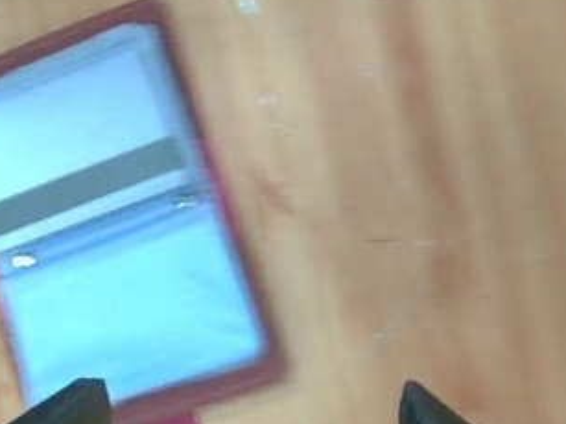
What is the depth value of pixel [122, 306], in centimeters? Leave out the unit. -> 30.7
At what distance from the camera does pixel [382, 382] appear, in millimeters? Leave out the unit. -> 306
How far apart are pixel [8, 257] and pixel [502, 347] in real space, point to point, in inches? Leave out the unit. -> 7.7
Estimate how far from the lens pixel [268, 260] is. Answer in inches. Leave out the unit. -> 12.4
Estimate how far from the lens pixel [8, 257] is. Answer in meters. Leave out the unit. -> 0.313
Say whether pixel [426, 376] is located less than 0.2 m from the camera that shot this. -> no
